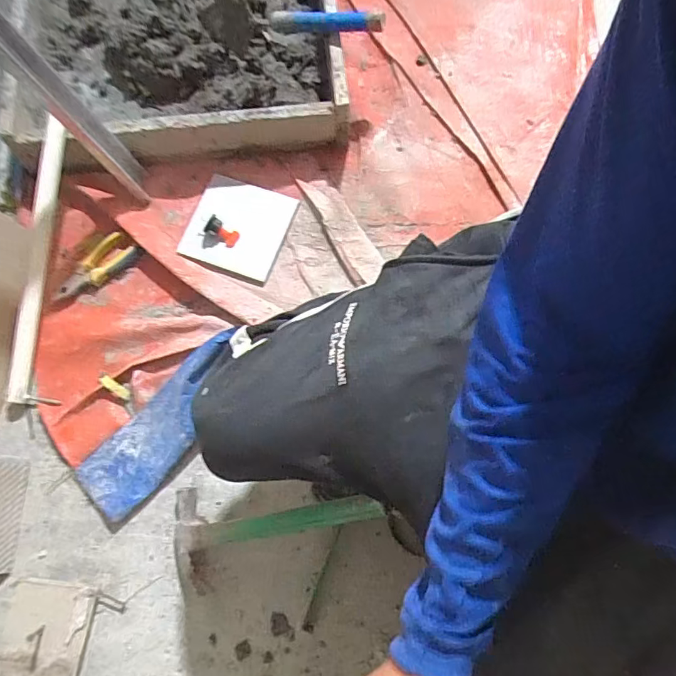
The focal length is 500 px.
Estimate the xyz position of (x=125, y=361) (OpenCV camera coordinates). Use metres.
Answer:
(-0.309, 0.034, 0.723)

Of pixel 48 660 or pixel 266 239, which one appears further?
pixel 266 239

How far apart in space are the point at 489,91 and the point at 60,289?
30.14 inches

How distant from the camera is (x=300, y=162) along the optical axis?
79.8 cm

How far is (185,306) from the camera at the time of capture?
744mm

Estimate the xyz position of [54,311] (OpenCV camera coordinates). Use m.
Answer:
(-0.422, -0.039, 0.740)

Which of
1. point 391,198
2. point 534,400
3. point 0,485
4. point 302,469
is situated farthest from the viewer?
point 391,198

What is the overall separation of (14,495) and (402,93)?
85.1 centimetres

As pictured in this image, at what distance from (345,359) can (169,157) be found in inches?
20.70

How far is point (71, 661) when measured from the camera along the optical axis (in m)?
0.609

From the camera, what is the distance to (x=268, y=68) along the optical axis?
2.698 feet

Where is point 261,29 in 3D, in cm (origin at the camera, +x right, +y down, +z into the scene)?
(-12.2, -49.3, 79.6)

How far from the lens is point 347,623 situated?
636mm

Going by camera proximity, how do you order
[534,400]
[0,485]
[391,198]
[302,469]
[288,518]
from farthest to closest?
[391,198] → [0,485] → [288,518] → [302,469] → [534,400]

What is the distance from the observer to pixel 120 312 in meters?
0.745

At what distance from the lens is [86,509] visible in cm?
67.2

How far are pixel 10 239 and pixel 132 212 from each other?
6.81 inches

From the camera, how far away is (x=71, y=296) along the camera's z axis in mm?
746

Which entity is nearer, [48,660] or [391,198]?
[48,660]

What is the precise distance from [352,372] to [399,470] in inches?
3.79

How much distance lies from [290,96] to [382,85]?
18.1 centimetres

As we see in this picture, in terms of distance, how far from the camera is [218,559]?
2.130ft
